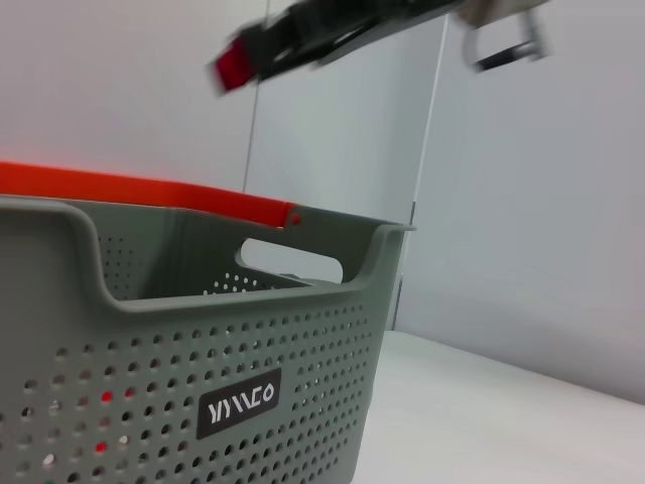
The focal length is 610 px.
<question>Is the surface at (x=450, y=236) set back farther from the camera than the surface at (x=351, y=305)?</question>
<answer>yes</answer>
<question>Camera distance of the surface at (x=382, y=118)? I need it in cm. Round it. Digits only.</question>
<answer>84</answer>
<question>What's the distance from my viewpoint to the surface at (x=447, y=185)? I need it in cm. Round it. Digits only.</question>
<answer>94</answer>
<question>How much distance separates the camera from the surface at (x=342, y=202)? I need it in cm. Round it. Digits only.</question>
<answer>80</answer>
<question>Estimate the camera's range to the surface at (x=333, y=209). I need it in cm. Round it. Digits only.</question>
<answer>79</answer>
